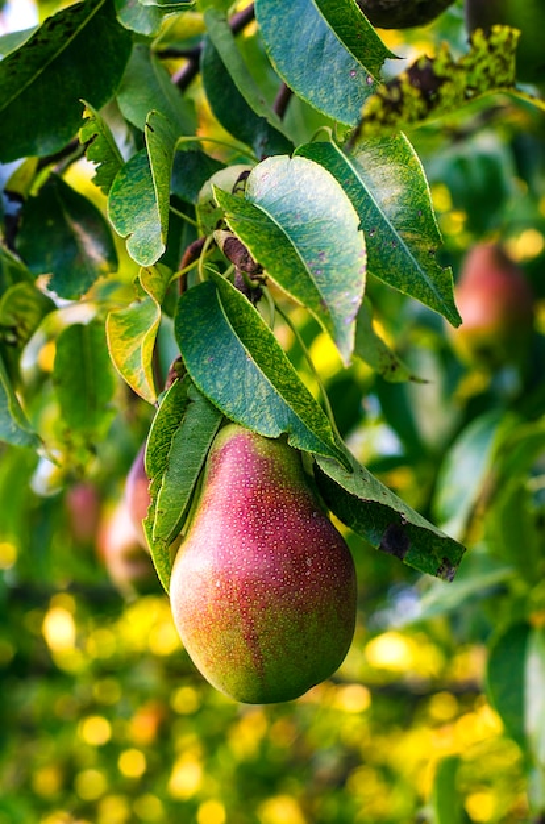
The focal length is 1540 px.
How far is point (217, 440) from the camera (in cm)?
56.9
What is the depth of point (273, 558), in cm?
52.5
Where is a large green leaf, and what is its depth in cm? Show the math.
Position in the image: (175, 465)
Opposite edges: (165, 589), (186, 375)
Apparent size = sqrt((186 - 165)^2 + (589 - 375)^2) = 215 px
True size ≈ 7.7 cm
Depth = focal length * true size / apparent size = 1540 * 7.7 / 215 = 55.2 cm
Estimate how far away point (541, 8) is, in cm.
66.7
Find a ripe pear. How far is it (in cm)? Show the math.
Position in the image: (262, 574)
Opposite edges: (246, 429), (275, 700)
Apparent size = sqrt((275 - 246)^2 + (700 - 429)^2) = 273 px
True size ≈ 9.4 cm
Depth = focal length * true size / apparent size = 1540 * 9.4 / 273 = 53.0 cm
